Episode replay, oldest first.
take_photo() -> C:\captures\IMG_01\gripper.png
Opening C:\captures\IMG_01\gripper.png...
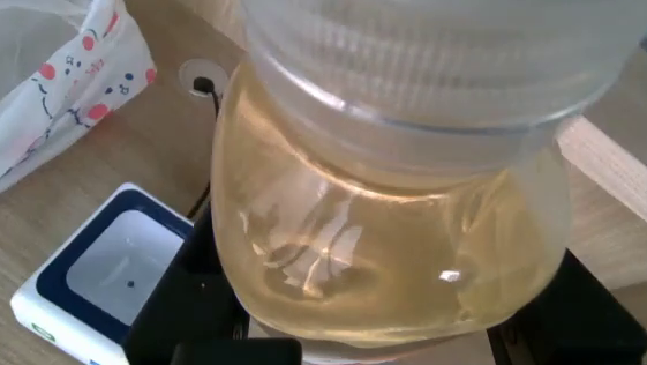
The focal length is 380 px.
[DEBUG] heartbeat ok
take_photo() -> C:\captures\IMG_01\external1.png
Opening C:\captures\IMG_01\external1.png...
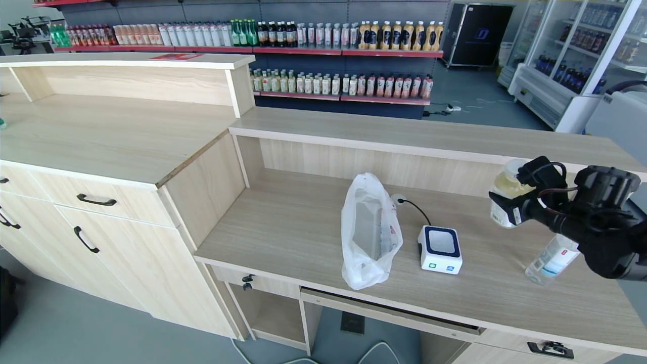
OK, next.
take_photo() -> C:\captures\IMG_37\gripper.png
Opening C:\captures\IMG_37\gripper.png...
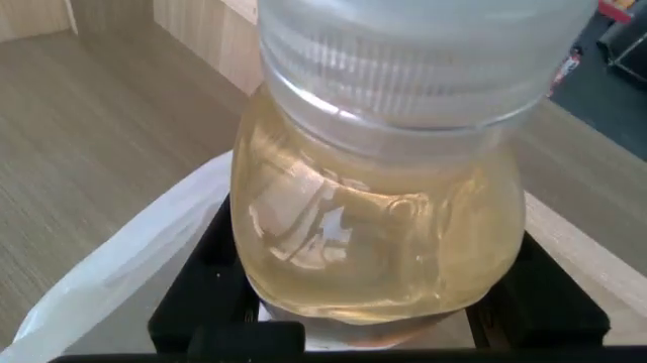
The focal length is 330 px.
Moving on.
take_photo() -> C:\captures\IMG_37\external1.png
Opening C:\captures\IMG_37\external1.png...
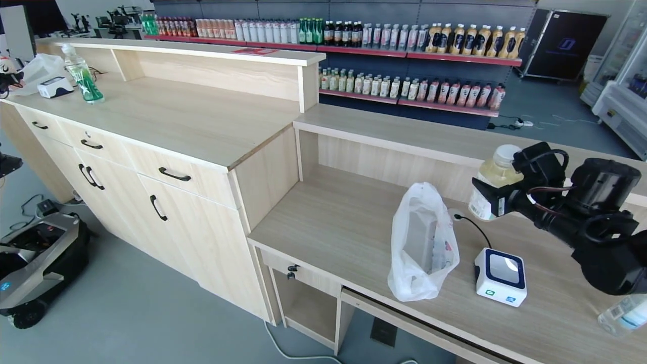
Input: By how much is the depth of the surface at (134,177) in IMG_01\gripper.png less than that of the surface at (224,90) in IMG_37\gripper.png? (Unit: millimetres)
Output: 224 millimetres
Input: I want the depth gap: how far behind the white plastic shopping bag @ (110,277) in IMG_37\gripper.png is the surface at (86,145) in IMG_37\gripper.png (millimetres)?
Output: roughly 150 millimetres
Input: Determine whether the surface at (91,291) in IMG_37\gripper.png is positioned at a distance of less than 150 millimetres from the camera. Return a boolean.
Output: false
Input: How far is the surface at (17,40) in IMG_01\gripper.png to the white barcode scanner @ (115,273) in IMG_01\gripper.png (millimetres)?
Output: roughly 234 millimetres
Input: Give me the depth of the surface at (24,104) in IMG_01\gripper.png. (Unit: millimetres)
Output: roughly 261 millimetres
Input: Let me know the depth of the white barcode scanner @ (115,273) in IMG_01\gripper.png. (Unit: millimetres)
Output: roughly 255 millimetres
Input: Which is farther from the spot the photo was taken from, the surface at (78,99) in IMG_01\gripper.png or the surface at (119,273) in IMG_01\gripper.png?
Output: the surface at (78,99) in IMG_01\gripper.png
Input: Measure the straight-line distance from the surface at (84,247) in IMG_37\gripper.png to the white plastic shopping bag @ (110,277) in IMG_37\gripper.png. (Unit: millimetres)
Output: roughly 106 millimetres
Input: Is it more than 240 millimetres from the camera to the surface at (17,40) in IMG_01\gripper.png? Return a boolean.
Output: true
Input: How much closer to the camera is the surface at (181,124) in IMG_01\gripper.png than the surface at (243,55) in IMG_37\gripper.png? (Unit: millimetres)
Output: 114 millimetres
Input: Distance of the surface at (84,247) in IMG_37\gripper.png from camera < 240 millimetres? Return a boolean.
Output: false
